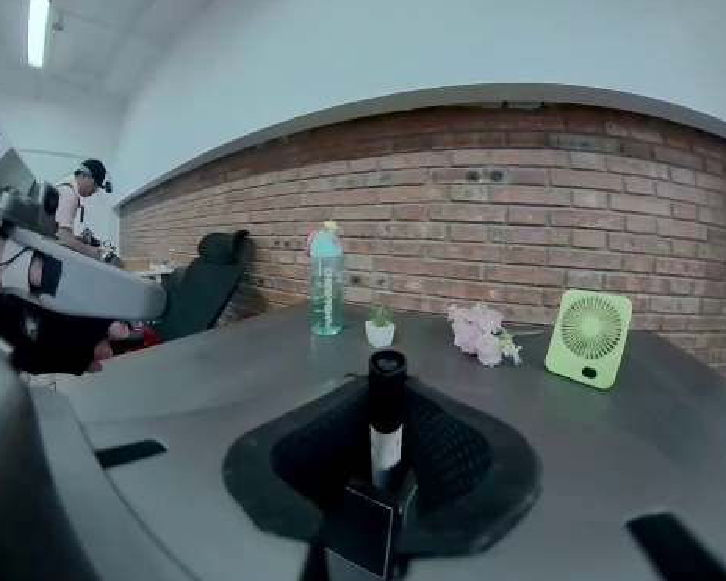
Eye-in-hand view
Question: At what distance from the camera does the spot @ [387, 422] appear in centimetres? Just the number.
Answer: 11.1

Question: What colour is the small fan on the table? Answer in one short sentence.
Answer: The fan is light green.

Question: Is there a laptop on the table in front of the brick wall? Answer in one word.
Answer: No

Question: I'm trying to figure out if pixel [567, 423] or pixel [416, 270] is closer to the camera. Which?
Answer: pixel [567, 423]

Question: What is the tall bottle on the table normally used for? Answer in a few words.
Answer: Holding drinking water

